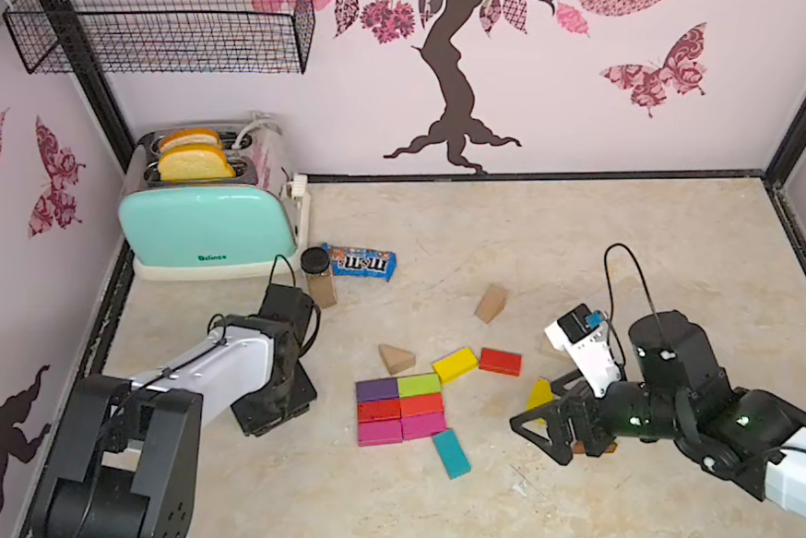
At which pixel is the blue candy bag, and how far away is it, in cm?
(351, 261), 110.0 cm
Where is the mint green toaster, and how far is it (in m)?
(207, 197), 0.970 m
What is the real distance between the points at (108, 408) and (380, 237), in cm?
69.1
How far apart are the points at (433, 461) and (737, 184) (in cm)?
76.1
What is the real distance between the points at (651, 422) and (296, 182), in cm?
64.8
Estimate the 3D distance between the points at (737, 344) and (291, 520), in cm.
68.8
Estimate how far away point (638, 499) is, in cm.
86.7
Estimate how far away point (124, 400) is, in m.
0.514
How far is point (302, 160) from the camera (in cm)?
126.1
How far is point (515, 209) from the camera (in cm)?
119.6
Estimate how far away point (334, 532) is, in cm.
85.0
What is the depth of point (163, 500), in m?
0.469
